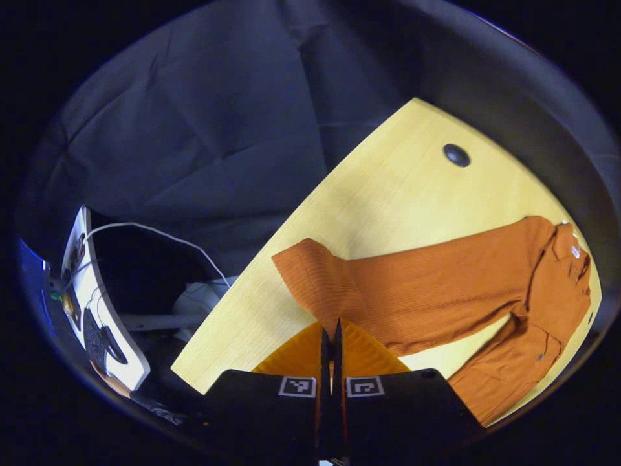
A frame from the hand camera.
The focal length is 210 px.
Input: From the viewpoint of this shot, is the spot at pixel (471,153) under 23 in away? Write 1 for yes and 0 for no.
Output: 1
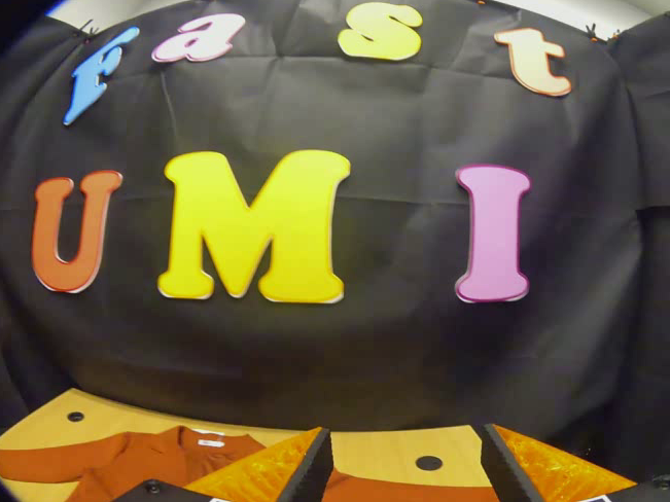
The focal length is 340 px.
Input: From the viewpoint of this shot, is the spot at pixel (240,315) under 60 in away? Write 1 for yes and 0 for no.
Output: 1
